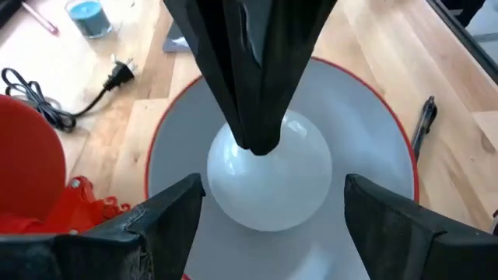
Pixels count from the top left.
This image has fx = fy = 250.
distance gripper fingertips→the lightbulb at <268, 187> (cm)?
0.6 cm

